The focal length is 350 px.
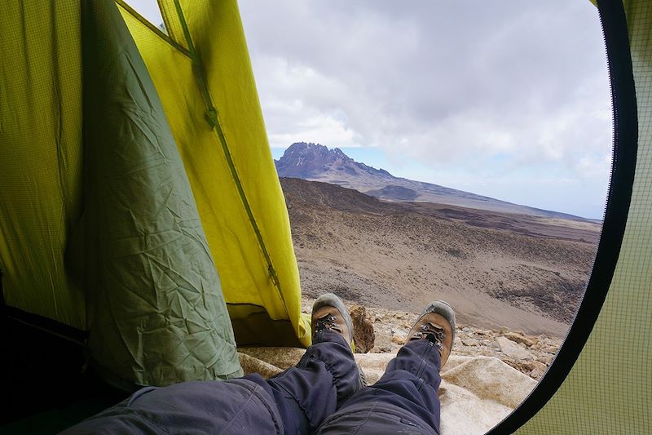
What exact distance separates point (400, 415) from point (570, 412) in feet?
1.03

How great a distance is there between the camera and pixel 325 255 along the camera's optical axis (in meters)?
6.03

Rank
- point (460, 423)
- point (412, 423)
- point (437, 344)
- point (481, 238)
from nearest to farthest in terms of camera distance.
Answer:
1. point (412, 423)
2. point (460, 423)
3. point (437, 344)
4. point (481, 238)

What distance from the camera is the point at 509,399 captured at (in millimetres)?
1213

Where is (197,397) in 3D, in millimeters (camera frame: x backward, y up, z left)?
(-638, -325, 233)

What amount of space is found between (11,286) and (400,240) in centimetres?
742

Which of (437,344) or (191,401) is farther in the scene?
(437,344)

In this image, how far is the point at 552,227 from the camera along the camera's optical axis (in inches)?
454

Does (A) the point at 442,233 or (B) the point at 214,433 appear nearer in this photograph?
(B) the point at 214,433

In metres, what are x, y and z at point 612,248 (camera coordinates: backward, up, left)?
(-0.57, -0.05, -0.47)

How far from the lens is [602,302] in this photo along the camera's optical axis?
0.59m

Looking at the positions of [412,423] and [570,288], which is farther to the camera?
[570,288]

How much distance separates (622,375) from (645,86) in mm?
474

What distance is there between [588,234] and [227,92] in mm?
11835

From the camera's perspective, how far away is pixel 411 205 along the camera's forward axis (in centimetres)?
1328

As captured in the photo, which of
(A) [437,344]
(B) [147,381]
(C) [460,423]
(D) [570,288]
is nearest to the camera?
(B) [147,381]

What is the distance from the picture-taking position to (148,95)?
90 centimetres

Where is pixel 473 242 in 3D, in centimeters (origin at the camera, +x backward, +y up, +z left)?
(-838, -60, -352)

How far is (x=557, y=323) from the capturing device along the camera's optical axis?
481 centimetres

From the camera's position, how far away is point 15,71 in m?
0.89

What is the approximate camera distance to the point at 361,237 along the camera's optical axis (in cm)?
764

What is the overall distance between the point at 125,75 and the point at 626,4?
99 centimetres

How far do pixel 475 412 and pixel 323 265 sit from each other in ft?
13.9
